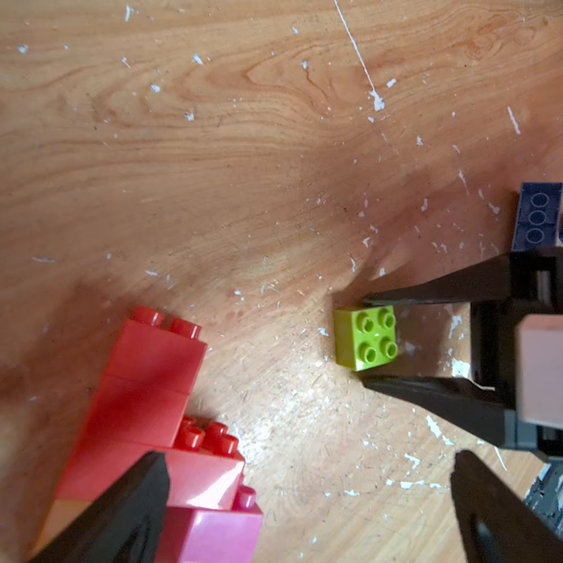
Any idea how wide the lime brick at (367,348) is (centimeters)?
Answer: Approx. 3.7 cm
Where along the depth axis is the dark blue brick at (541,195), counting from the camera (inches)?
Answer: Approx. 11.6 in
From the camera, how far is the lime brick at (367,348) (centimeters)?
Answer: Approx. 19.2 cm
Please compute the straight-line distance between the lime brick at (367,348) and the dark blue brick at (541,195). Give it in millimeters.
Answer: Approx. 224 mm
